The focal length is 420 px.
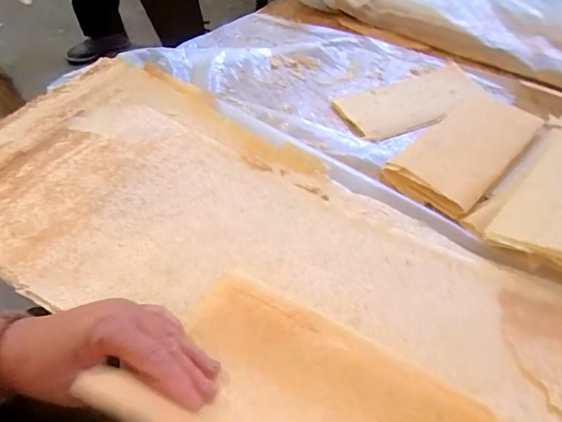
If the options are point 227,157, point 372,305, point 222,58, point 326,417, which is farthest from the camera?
point 222,58

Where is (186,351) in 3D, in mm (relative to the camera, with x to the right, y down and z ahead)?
(-77, 113, 343)

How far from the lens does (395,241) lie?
46.5cm

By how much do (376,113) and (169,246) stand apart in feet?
1.337

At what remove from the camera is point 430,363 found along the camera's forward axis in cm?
37.4

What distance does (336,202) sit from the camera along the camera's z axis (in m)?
0.503

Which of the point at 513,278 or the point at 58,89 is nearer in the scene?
the point at 513,278

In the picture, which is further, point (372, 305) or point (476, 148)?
point (476, 148)

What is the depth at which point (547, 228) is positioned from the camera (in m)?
0.464

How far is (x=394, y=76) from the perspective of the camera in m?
0.749

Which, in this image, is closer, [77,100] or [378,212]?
[378,212]

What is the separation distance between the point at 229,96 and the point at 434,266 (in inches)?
16.21

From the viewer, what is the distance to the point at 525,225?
476mm

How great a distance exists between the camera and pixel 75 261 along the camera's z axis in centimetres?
42.9

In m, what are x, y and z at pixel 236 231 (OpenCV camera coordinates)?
(-0.050, 0.022, 0.469)

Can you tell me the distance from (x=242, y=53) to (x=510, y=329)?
1.941 ft

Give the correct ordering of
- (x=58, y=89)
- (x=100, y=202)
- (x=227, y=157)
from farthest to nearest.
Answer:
(x=58, y=89), (x=227, y=157), (x=100, y=202)

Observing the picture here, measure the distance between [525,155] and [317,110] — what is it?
314 millimetres

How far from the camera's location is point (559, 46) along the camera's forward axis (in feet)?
2.455

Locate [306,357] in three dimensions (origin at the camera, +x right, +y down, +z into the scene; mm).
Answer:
(23, 128, 371)

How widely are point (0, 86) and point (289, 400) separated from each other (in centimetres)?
146.9

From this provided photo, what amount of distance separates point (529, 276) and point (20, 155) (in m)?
0.589

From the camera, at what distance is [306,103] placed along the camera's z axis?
0.697 metres
